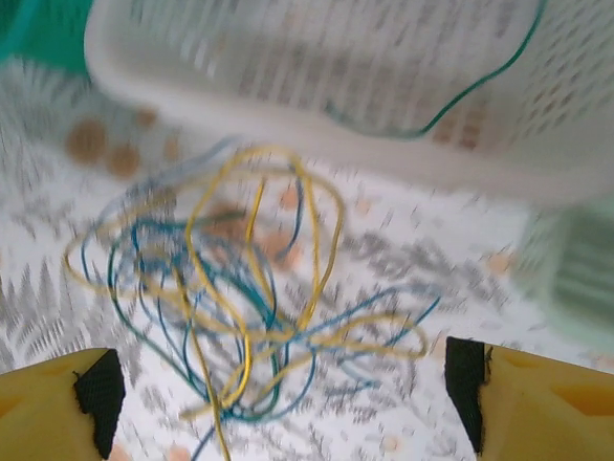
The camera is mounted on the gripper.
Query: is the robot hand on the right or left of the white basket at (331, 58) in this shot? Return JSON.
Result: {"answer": "left"}
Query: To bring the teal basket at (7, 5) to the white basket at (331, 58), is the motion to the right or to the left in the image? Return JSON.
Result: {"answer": "right"}
